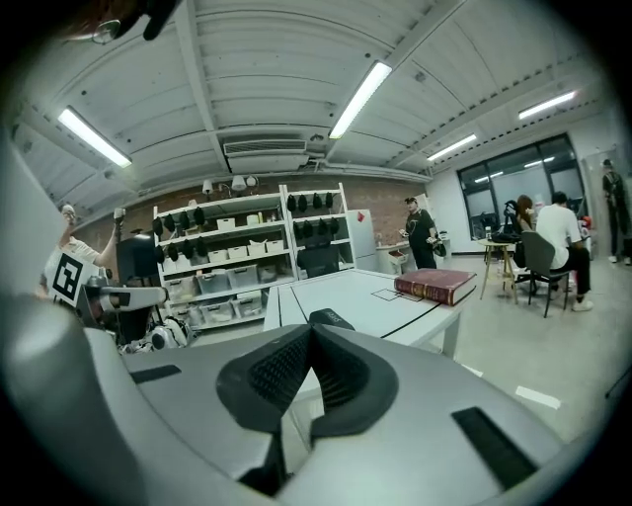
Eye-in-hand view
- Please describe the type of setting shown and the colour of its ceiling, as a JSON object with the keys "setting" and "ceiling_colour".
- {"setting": "indoor workshop or laboratory", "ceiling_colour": "white"}
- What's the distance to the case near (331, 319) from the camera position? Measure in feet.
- 0.9 feet
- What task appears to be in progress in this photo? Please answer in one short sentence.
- The gripper appears to be positioned to approach or pick up a dark red, book-like object.
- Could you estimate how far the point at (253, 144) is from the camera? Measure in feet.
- 6.2 feet
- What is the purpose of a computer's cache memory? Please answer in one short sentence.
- Cache memory stores frequently used data so that the processor can access it more quickly.
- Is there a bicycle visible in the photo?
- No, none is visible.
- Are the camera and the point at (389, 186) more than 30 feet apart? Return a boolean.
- False
